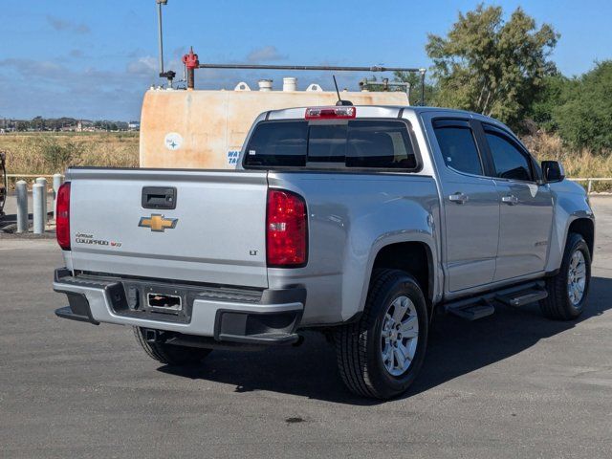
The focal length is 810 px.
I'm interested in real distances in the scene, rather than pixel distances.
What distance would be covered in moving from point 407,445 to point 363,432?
12.7 inches

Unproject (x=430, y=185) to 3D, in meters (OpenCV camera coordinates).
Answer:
(0.92, -0.33, 6.02)

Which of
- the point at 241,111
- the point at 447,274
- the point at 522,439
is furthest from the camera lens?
the point at 241,111

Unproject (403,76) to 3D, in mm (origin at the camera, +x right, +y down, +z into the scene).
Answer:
(5953, -9413, 49781)

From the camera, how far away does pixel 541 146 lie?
42469mm

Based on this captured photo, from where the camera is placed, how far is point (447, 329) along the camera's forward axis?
7.92 meters

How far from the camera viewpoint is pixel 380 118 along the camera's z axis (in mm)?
6504

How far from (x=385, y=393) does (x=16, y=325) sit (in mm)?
4022

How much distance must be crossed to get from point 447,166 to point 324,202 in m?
1.81

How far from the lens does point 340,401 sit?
5.61 m

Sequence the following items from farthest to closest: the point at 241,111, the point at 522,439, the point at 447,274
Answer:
the point at 241,111 → the point at 447,274 → the point at 522,439

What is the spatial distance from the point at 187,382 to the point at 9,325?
2634 mm

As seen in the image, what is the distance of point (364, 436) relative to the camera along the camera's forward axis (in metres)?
4.89

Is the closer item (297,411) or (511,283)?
(297,411)

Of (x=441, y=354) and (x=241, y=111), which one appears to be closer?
(x=441, y=354)

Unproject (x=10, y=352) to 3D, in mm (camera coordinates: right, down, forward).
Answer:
(-2463, 1026, 6777)

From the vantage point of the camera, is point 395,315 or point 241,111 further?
point 241,111

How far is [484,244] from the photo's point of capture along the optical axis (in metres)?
6.67

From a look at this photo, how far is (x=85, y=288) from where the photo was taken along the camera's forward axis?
17.4 feet

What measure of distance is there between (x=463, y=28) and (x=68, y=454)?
1668 inches

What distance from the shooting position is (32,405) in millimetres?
5379

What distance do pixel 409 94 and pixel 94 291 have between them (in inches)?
687

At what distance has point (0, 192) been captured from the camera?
695 inches
